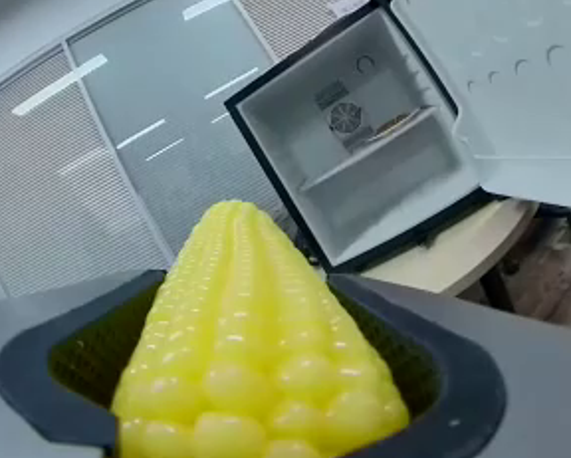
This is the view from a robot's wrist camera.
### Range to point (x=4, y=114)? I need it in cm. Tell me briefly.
Its depth is about 132 centimetres.

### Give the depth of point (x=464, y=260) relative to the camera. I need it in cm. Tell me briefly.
Depth: 50 centimetres.

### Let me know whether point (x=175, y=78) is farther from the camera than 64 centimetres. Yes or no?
yes

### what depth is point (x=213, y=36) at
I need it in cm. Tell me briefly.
Roughly 146 centimetres.

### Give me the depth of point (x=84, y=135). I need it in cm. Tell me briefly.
The depth is 142 centimetres.

